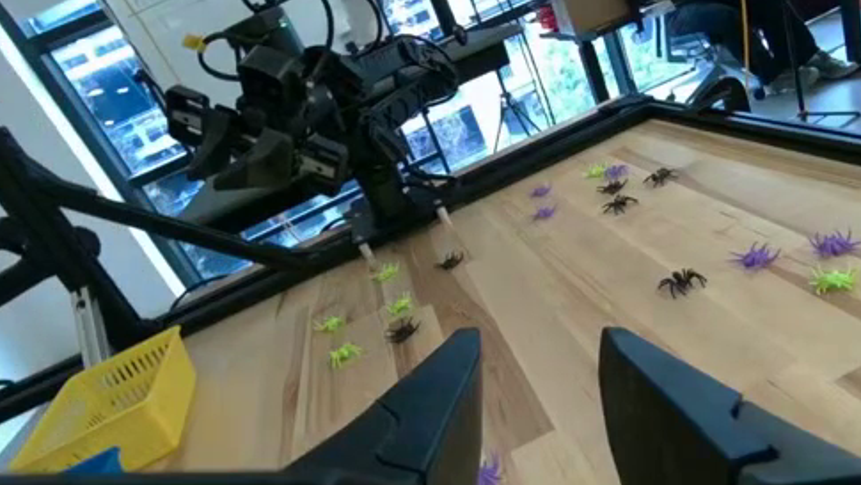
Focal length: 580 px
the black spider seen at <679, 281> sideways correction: 12.5 cm to the right
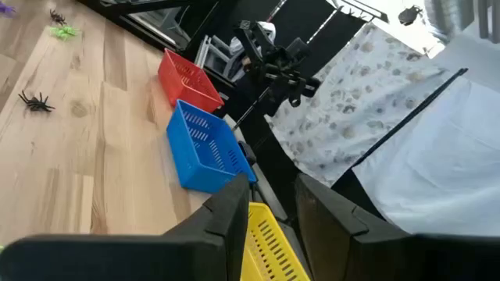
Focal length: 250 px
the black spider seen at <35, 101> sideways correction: 26.2 cm to the left
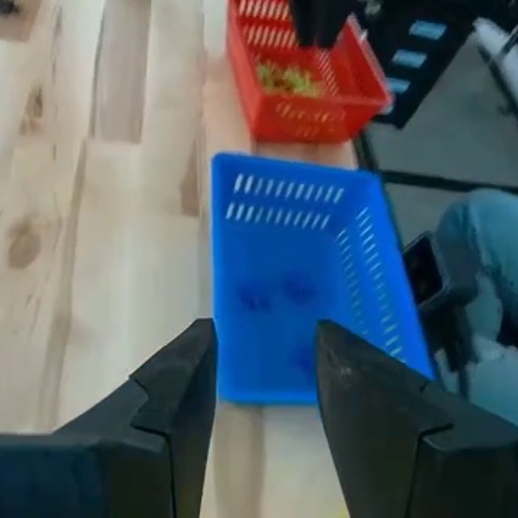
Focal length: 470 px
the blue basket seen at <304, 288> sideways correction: 4.2 cm to the right
